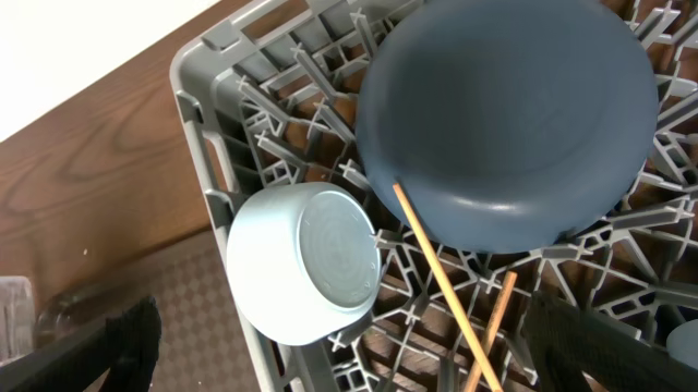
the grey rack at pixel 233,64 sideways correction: 10.8cm left
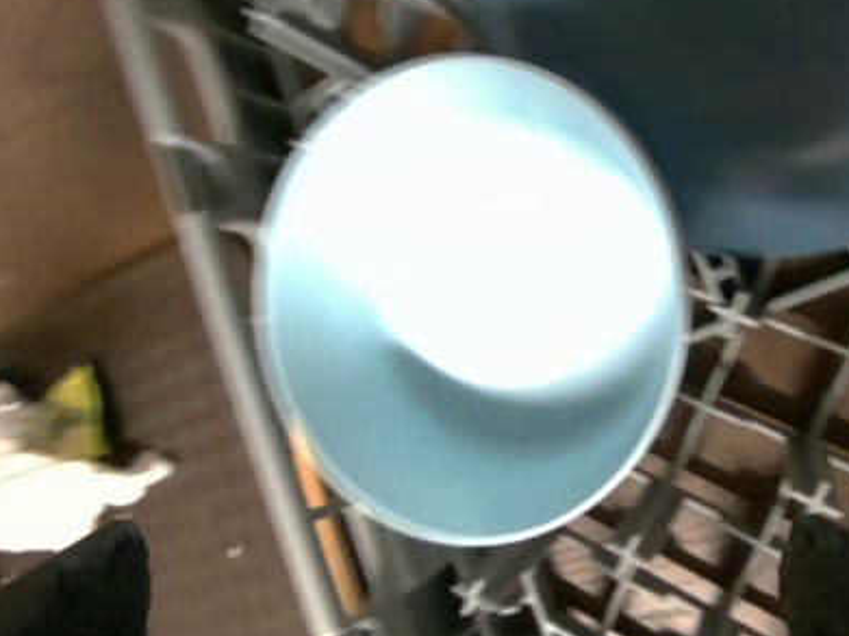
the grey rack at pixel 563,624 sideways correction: 3.7cm right
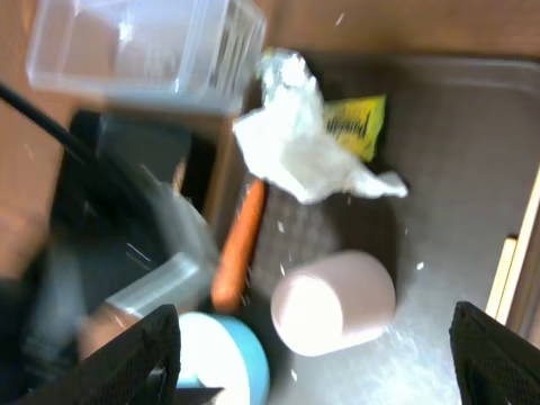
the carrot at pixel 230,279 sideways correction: 9.0cm left
